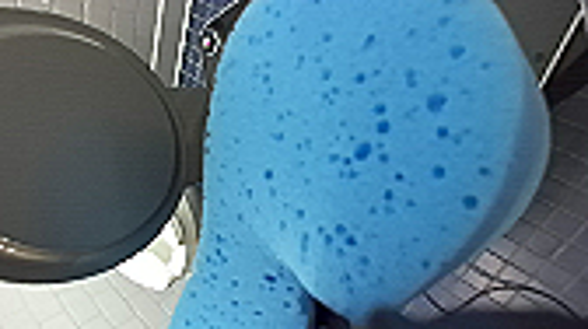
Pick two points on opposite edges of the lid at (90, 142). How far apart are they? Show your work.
True size ≈ 11.9 cm
Edge pixels: (90, 271), (91, 29)
Apparent size = √((91 - 90)² + (271 - 29)²) = 242 px
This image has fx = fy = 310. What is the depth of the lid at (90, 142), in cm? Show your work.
Distance = focal length · true size / apparent size = 310 · 11.9 / 242 = 15.2 cm
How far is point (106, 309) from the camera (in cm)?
105.1
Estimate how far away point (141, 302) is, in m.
1.08
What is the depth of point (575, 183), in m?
0.54
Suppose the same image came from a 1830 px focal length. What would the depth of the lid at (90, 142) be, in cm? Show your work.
Distance = focal length · true size / apparent size = 1830 · 11.9 / 242 = 90.0 cm
